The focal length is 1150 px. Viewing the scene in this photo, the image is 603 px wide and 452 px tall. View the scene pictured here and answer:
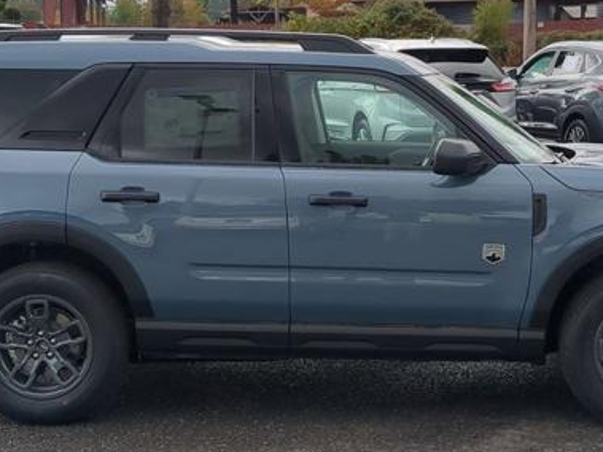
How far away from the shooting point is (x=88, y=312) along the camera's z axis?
5389 millimetres

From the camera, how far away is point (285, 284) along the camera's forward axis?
5.29m

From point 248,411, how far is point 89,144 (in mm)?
1521

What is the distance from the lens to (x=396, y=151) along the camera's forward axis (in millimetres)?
5430

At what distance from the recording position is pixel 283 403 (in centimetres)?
585

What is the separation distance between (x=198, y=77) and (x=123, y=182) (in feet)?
2.05

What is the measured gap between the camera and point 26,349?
5.51m

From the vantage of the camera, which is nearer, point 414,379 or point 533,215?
point 533,215

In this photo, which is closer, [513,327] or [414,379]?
[513,327]

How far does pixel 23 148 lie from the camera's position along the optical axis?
5.49 meters

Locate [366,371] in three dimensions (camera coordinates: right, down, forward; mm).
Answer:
(362, 806, 6385)

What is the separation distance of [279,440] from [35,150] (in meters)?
1.77

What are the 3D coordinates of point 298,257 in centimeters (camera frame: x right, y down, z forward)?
(-1, 14, 527)

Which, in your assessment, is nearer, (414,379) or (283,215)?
(283,215)

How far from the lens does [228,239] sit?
17.4 ft

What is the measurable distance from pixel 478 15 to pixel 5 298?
119 feet

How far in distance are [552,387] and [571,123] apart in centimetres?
880

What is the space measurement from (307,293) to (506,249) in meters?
0.93

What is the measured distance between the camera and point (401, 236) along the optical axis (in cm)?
520

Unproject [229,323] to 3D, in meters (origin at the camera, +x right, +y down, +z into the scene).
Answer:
(-0.33, 0.45, 5.38)

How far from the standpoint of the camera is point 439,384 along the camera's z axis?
611 cm
